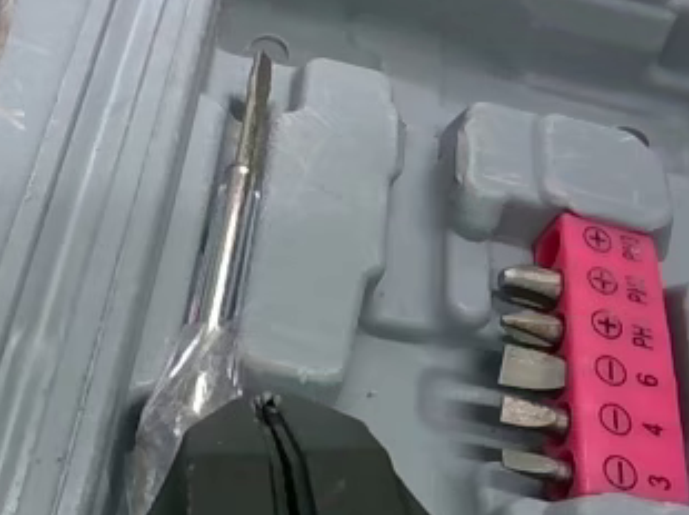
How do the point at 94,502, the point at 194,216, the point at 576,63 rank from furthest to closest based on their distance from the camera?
1. the point at 576,63
2. the point at 194,216
3. the point at 94,502

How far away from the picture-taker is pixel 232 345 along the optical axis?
0.111 meters

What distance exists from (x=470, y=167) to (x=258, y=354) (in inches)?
1.97

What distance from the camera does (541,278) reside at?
13.4 cm

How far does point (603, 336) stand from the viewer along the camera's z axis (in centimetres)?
12.9

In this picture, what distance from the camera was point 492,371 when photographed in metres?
0.135

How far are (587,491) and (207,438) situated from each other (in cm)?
5.4

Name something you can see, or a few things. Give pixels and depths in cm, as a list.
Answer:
- thin metal shaft (236, 196): 12.7 cm
- pink bit strips (598, 365): 12.7 cm

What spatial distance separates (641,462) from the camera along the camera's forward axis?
11.9 centimetres

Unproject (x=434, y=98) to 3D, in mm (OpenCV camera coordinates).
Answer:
(16, -29, 169)

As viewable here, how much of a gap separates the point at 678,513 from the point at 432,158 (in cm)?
6.7

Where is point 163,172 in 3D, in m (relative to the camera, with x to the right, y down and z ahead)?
(-0.026, -0.012, 0.123)

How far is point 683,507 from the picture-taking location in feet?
0.376

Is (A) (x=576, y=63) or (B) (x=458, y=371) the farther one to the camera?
(A) (x=576, y=63)

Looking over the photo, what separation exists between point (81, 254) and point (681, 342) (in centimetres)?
8.8

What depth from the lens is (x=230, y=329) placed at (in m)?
0.113

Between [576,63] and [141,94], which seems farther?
[576,63]

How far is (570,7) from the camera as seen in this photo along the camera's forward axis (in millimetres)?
173
